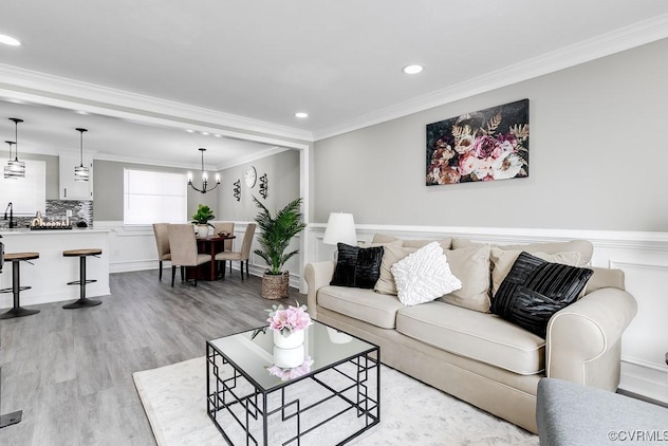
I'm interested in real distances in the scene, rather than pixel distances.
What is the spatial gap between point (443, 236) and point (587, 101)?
1.50 m

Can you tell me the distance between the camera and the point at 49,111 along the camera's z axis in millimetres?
3915

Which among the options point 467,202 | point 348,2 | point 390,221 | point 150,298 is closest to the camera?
point 348,2

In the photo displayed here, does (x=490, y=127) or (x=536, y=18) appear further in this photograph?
(x=490, y=127)

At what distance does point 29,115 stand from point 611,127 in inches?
237

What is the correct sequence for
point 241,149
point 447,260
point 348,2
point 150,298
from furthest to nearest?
point 241,149 > point 150,298 > point 447,260 > point 348,2

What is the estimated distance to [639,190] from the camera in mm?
2099

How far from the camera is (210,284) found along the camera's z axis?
17.6ft

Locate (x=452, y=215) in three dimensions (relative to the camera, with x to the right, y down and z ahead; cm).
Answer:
(113, -8, 311)

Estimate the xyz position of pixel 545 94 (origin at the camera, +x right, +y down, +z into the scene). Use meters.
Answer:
(1.63, -0.99, 2.51)

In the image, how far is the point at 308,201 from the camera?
482 centimetres

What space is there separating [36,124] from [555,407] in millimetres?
6154

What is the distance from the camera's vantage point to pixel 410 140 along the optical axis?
137 inches

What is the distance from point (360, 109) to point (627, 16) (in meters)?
2.28

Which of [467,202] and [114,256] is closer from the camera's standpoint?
[467,202]

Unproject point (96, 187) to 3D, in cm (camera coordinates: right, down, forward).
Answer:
(-465, -69, 644)

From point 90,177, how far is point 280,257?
14.3ft

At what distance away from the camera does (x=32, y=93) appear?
9.29ft

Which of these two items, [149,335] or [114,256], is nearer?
[149,335]

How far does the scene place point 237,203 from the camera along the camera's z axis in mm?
7022

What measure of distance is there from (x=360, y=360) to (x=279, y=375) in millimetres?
1196

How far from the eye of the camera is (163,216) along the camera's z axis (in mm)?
7239

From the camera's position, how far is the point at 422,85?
302 centimetres
